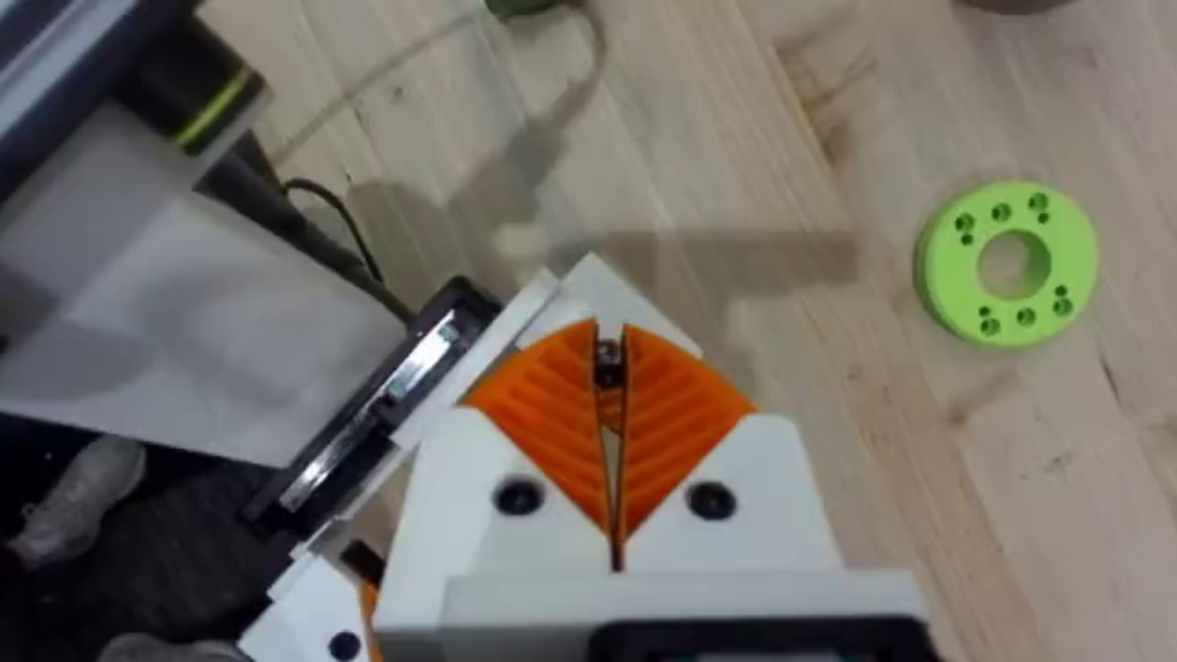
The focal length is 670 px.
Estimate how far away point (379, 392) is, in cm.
20.4
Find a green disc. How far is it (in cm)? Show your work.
Pixel: (1016, 210)
Edge pixels: (1005, 182), (1005, 346)
Apparent span = 346 − 182 = 164 px
Physical span ≈ 8.6 cm
Depth = focal length × physical span ÷ apparent span = 670 × 8.6 ÷ 164 = 35.1 cm
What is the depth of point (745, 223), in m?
0.380
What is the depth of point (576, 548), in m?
0.108
